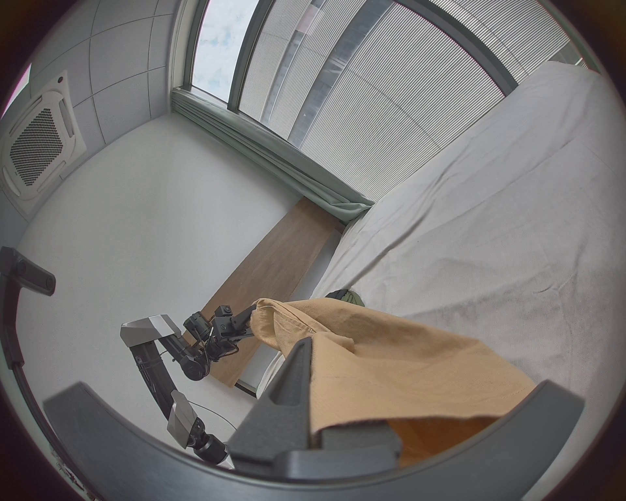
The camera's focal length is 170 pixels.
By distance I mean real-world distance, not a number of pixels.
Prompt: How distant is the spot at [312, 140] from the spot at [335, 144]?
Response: 0.196 metres

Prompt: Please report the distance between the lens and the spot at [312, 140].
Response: 1.188 metres

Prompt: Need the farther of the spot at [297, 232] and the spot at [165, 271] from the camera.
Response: the spot at [297, 232]

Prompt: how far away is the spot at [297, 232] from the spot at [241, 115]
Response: 1.285 metres

